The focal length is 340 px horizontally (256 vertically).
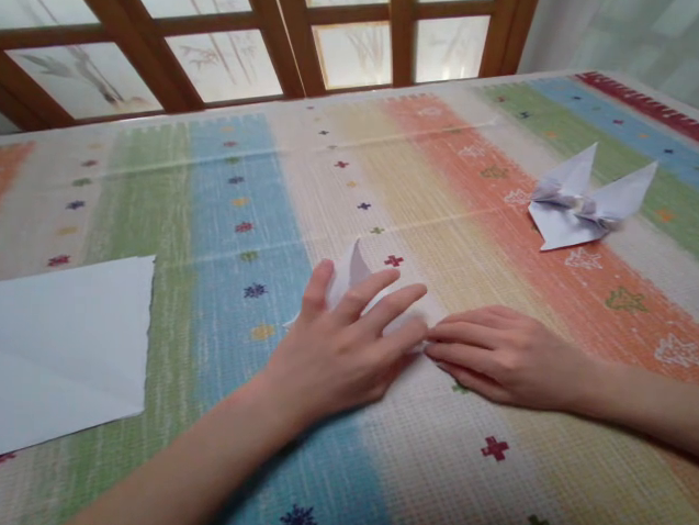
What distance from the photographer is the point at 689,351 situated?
10.09 inches

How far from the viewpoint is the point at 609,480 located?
0.207m

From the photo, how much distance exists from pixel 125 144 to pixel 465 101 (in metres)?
0.571

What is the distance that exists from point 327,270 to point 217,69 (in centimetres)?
205.4

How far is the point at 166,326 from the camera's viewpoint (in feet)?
1.145

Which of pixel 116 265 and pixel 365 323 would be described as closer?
pixel 365 323

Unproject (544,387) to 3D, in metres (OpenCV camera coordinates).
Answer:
(0.134, 0.115, 0.212)

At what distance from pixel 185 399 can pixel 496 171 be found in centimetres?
48.9

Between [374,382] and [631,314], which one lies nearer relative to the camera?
[374,382]

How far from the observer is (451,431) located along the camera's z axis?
24.5 cm

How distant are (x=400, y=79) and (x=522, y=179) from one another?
6.265 ft

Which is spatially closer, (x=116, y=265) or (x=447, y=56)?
(x=116, y=265)

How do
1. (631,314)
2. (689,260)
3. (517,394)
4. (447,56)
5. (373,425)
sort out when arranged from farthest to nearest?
(447,56) > (689,260) > (631,314) > (373,425) > (517,394)

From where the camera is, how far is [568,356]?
225 mm

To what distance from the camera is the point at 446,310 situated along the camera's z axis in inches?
12.45

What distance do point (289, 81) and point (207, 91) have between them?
407 mm

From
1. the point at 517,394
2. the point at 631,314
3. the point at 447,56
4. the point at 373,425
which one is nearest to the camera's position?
the point at 517,394

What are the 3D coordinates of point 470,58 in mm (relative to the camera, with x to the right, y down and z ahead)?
(669, -1469, 1831)

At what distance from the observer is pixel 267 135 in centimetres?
57.4

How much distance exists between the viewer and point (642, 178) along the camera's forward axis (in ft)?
1.030

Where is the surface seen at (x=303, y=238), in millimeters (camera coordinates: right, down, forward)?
(-49, -35, 408)

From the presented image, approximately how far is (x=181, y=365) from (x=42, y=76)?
7.307ft

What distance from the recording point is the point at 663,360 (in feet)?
0.837
